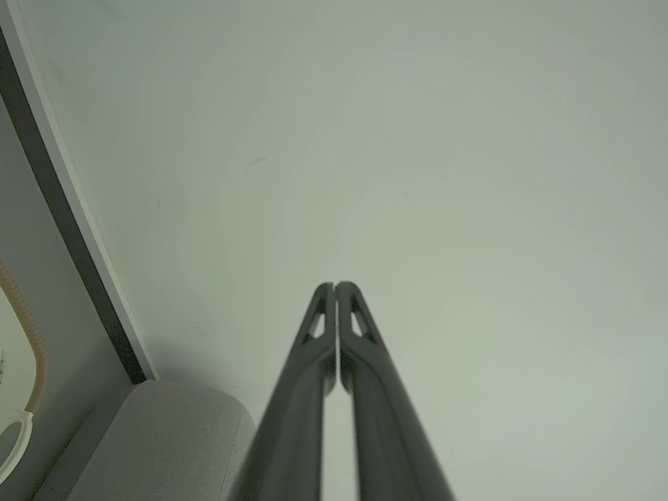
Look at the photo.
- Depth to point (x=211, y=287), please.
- about 666 millimetres
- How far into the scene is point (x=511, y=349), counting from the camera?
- about 734 millimetres
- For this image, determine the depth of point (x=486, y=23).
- about 444 millimetres
